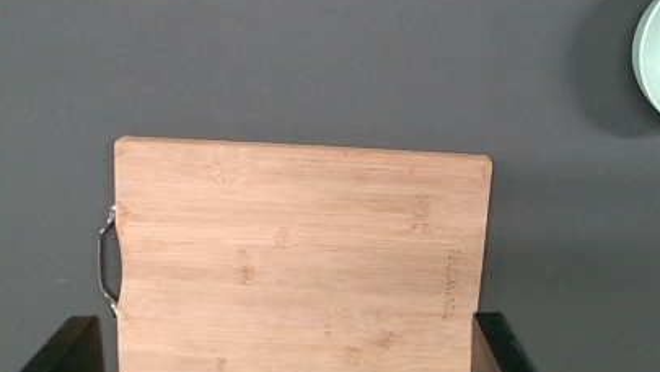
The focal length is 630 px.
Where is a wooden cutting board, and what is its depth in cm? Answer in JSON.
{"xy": [289, 268], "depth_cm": 56.8}
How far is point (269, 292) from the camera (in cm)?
57.3
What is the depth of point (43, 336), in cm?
59.8
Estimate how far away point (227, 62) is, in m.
0.55
